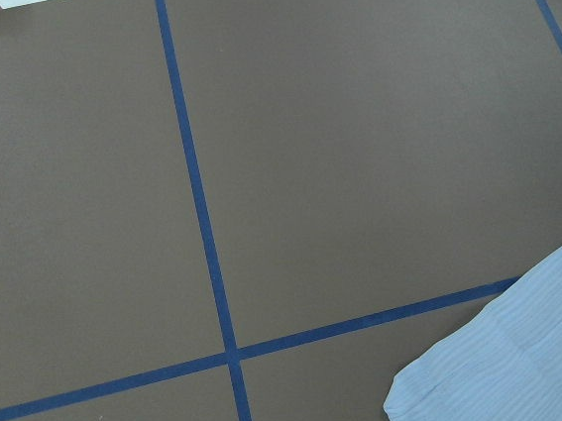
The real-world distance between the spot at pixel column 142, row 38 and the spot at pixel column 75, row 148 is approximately 132 millimeters.
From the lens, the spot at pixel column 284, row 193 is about 426 millimeters away.
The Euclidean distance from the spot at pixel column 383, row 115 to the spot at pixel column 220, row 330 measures 253 millimeters.
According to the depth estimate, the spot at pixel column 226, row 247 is 413 millimeters from the camera.
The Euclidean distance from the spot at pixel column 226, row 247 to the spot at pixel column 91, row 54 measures 242 millimeters.
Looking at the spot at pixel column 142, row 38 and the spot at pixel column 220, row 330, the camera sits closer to the spot at pixel column 220, row 330.
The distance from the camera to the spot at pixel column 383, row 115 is 448 millimeters.
